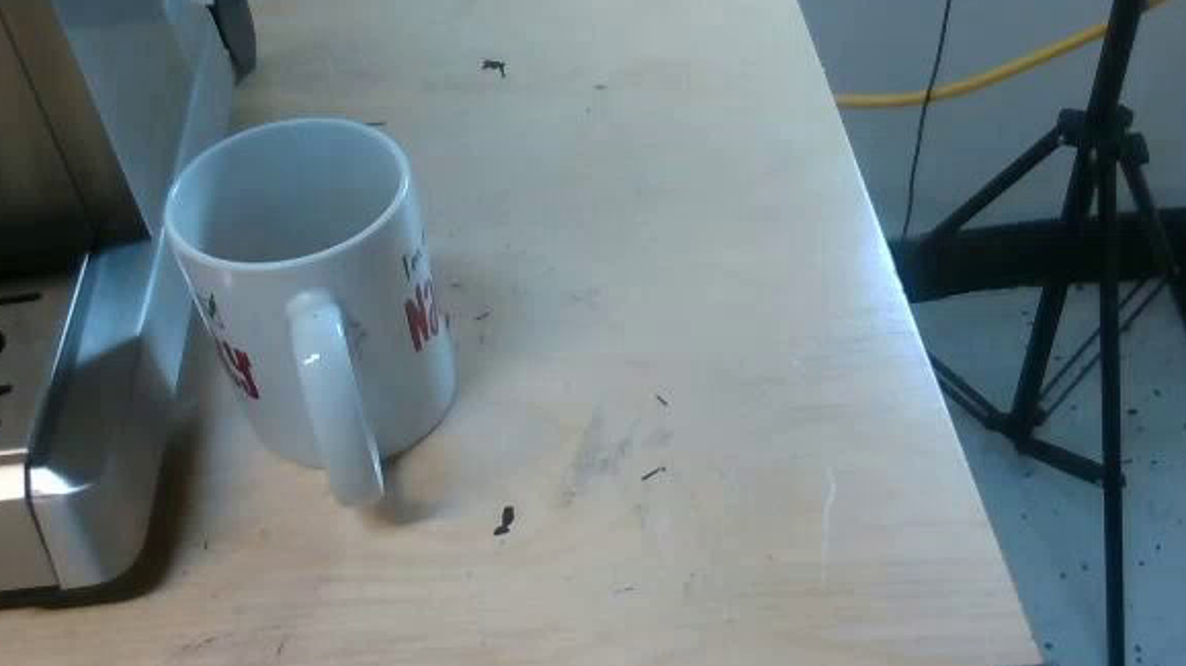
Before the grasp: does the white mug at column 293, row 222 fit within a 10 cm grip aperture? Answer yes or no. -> Yes.
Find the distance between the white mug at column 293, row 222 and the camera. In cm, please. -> About 45.7 cm.
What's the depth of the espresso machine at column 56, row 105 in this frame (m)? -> Estimated at 0.433 m.
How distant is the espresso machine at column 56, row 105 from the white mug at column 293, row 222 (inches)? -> approx 3.4 in
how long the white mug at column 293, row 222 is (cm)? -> Around 12.1 cm, longest side.
